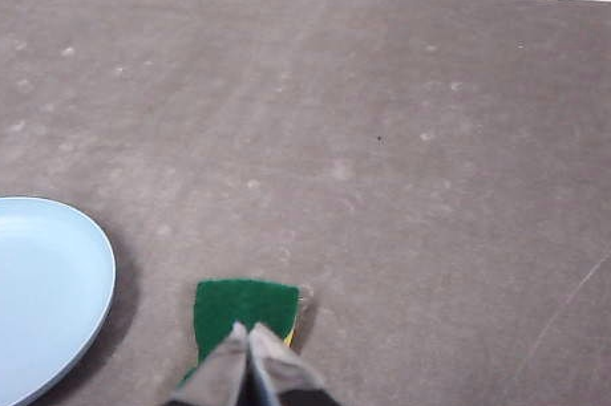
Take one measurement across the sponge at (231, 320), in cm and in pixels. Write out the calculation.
True size ≈ 6.4 cm
Edge pixels: (193, 320), (296, 320)
Apparent size = 296 - 193 = 103 px
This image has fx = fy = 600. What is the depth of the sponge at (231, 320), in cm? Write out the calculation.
Distance = focal length · true size / apparent size = 600 · 6.4 / 103 = 37.3 cm
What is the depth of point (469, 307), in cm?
39.6
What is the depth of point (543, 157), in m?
0.492
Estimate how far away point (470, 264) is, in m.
0.421
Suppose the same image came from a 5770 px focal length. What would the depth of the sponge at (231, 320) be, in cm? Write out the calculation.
Distance = focal length · true size / apparent size = 5770 · 6.4 / 103 = 358.5 cm
